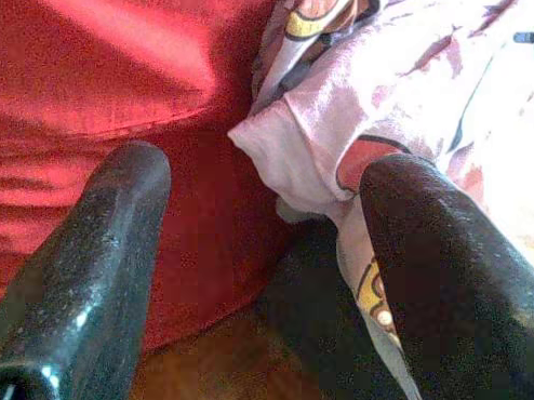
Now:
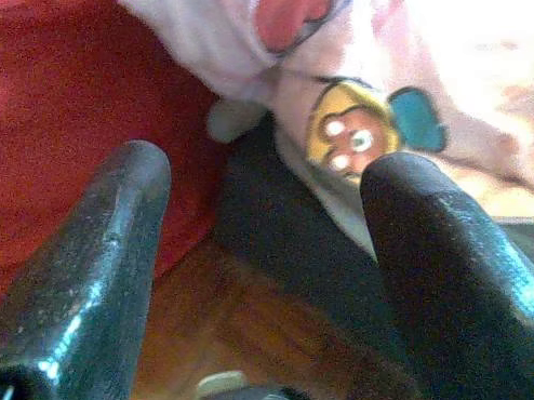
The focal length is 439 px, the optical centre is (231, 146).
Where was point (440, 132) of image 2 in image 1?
hidden
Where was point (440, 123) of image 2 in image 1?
hidden
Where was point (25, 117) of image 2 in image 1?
hidden
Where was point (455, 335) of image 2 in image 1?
on the gripper
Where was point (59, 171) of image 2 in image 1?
hidden
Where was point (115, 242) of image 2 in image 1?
on the gripper
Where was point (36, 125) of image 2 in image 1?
hidden
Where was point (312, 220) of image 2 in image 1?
[352, 334]
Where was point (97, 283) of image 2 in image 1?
on the gripper
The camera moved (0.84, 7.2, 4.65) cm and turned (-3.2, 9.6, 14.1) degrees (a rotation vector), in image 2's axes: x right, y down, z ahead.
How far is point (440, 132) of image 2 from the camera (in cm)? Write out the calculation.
In image 1: hidden, so can't triangulate
Depth by eye ≈ 29.5 cm
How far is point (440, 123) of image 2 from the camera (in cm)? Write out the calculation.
In image 1: hidden, so can't triangulate
Depth by eye ≈ 29.5 cm
